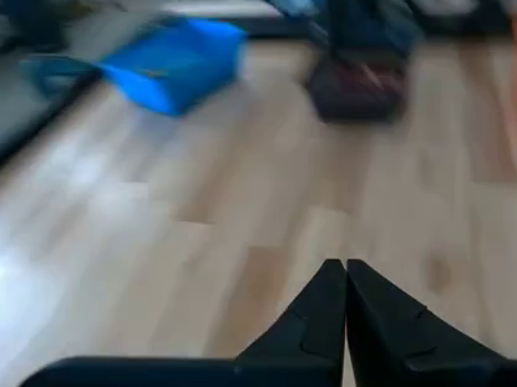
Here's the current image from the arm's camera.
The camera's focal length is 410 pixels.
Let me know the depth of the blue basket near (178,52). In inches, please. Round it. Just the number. 23
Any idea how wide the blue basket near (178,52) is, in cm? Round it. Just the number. 16
